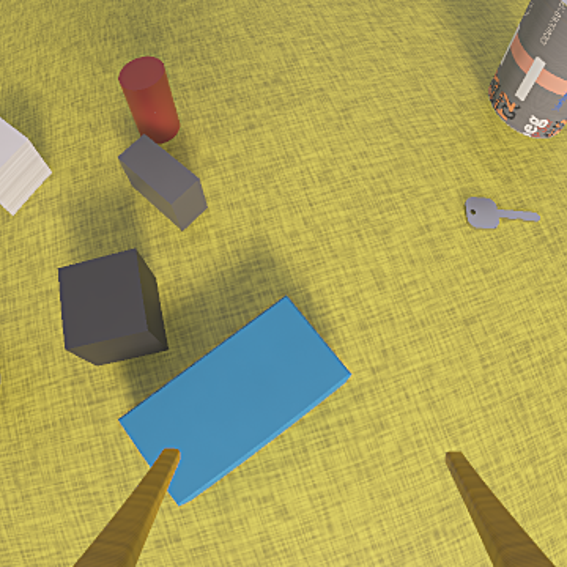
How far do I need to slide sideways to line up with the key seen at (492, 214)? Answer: 11.9 cm to the right
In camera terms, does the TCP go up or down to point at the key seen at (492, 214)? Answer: up
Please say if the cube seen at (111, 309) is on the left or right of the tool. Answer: left
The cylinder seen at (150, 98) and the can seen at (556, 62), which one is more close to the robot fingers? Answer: the cylinder
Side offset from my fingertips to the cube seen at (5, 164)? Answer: 18.9 cm to the left
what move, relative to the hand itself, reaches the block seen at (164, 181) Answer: 8.1 cm to the left, then 7.3 cm up, then 16.1 cm forward
